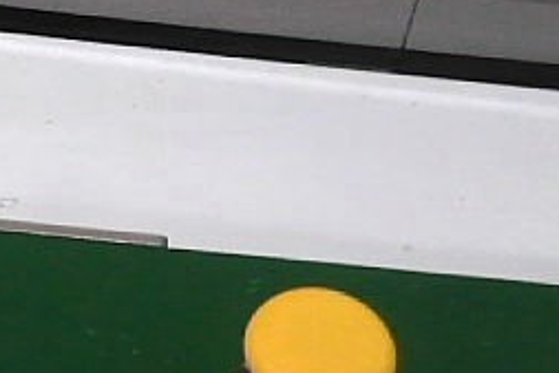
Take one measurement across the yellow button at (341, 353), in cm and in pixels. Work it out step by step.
Real span ≈ 3.7 cm
Endpoints: (246, 353), (394, 353)
Span in pixels = 394 - 246 = 148 px
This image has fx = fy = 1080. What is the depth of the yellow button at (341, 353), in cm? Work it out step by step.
Depth = focal length × real span / span in pixels = 1080 × 3.7 / 148 = 27.0 cm
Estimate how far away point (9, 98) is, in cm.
53.3
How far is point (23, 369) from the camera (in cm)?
35.6
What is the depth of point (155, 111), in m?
0.532
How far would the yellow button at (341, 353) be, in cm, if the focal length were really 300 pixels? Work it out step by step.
Depth = focal length × real span / span in pixels = 300 × 3.7 / 148 = 7.5 cm
